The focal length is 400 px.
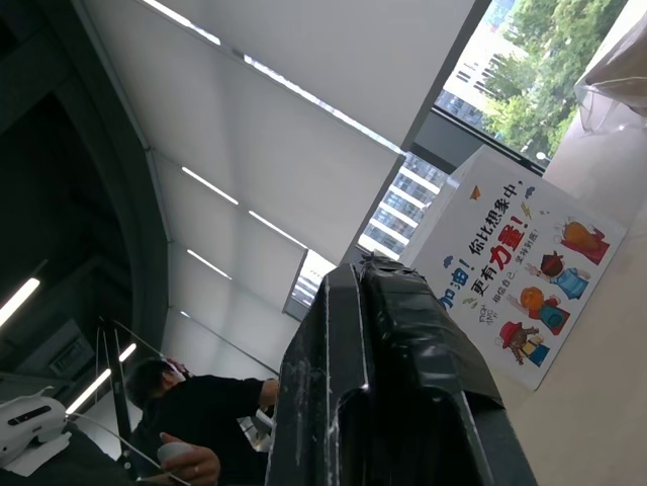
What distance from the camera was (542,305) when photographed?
12.80 inches

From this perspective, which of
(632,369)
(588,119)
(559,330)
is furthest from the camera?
(588,119)

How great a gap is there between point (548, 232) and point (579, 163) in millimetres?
239

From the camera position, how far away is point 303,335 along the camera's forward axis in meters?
0.069

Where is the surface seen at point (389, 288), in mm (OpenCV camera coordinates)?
(13, 8, 72)

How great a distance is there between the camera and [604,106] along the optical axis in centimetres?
42.1

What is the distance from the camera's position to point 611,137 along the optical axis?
0.466m

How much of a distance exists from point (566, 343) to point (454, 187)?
15.9 centimetres

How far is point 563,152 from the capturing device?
1.949 ft

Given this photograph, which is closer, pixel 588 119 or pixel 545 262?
pixel 545 262

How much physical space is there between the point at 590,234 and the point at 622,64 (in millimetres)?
174

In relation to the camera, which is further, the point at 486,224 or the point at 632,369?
the point at 486,224

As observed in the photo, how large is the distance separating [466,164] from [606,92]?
0.574ft

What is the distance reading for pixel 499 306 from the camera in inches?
12.96

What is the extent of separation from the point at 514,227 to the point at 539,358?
10.9 centimetres

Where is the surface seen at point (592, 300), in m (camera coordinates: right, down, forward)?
(0.223, 0.045, 0.322)

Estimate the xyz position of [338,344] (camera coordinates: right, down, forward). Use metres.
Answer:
(0.003, 0.015, 0.062)

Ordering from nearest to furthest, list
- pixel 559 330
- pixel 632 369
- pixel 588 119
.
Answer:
pixel 632 369 < pixel 559 330 < pixel 588 119

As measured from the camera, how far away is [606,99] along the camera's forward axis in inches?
16.45

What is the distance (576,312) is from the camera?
323 millimetres

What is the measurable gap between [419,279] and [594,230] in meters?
0.330

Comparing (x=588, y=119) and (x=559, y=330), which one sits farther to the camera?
(x=588, y=119)

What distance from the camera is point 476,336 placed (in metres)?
0.329
